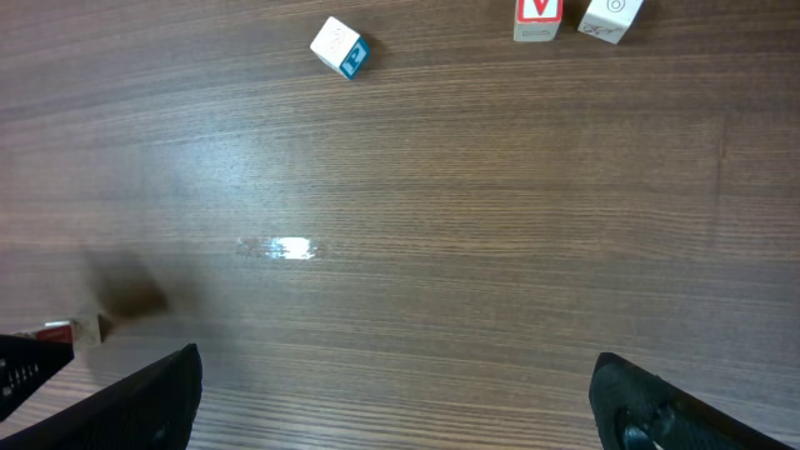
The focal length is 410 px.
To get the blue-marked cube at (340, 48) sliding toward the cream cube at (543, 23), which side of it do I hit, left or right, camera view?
Left

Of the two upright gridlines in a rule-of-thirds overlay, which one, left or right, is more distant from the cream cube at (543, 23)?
Left

